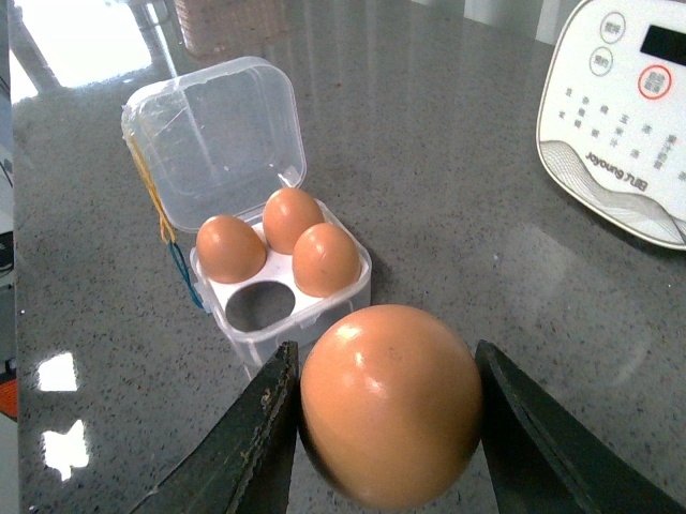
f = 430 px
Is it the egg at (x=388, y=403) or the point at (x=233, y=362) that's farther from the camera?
The point at (x=233, y=362)

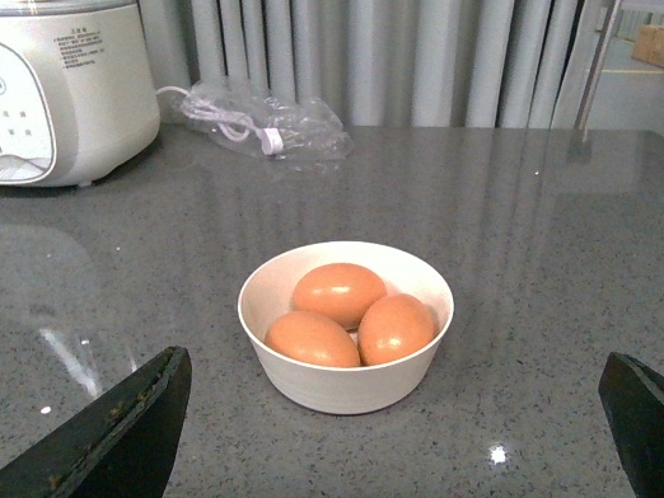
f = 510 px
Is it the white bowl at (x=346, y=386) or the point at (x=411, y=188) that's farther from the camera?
The point at (x=411, y=188)

